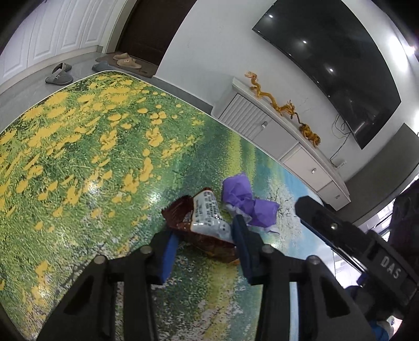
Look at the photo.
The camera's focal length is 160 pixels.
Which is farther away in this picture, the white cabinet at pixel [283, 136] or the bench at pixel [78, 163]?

white cabinet

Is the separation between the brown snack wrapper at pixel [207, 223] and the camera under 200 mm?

yes

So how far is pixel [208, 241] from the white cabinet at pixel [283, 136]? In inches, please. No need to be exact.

45

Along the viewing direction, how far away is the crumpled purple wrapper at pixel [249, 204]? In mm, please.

149

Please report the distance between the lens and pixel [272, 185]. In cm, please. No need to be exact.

25

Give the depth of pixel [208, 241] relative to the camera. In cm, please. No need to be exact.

11

